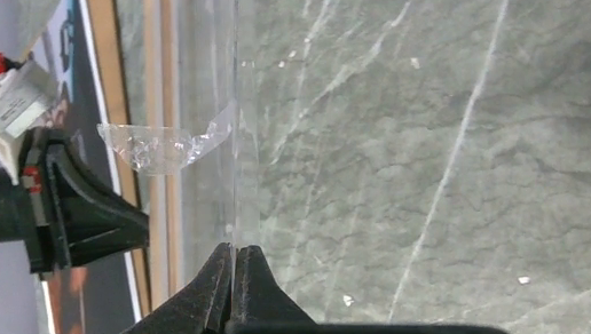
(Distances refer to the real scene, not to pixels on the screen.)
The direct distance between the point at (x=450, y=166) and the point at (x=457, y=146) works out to 9 millimetres.
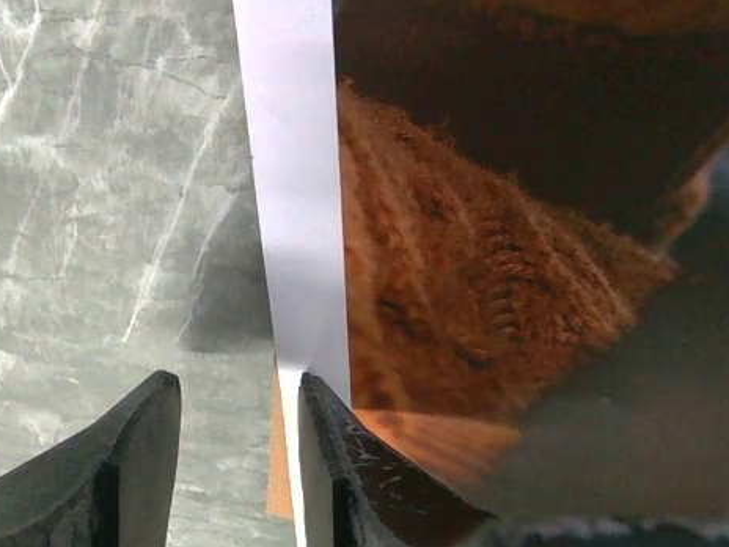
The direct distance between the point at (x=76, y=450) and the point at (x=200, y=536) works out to 120 millimetres.
